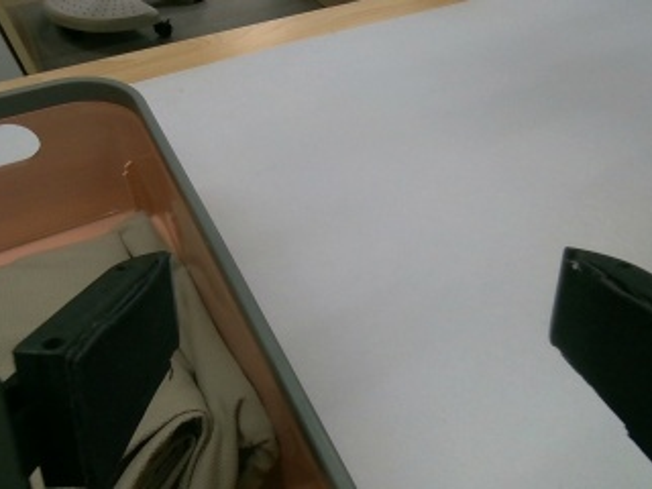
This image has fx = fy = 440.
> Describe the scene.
A two-fingered black gripper is open above a white surface with a wooden edge. On the left is an orange-pink bin with a grey rim, holding folded beige fabric. Part of a wheeled object is visible on the floor in the background.
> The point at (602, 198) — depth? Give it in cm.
Roughly 30.6cm
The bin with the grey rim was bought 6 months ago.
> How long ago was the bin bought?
6 months ago
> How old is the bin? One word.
Unknown
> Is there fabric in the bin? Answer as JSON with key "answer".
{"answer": "yes"}
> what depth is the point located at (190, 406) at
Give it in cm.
Roughly 14.6cm
